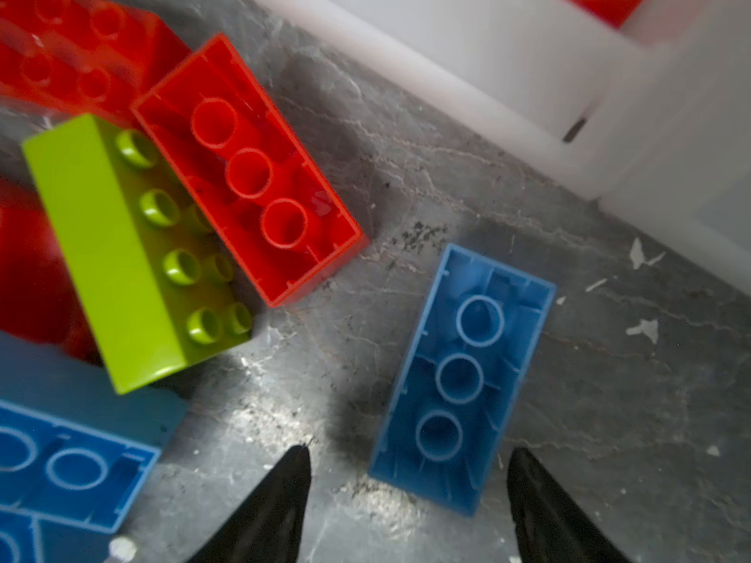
Input: From the camera's view, is the claim 'the upside-down blue brick at column 459, row 376 is not left of the upside-down red brick at column 247, row 170' mistaken?
A: no B: yes
Output: A
Input: Supposing the image were spun a quarter turn twice, would the upside-down red brick at column 247, row 170 lie to the right or left of the green brick at column 131, row 249?
A: right B: left
Output: B
Input: A caption banner slides in from one edge of the photo. From which edge, top or bottom, must it come to cover the upside-down red brick at column 247, row 170 before the upside-down blue brick at column 459, row 376?
A: top B: bottom
Output: A
Input: If a scanner moves across this frame right to left, which of the green brick at column 131, row 249 or the upside-down blue brick at column 459, row 376 gets scanned earlier?
A: the upside-down blue brick B: the green brick
Output: A
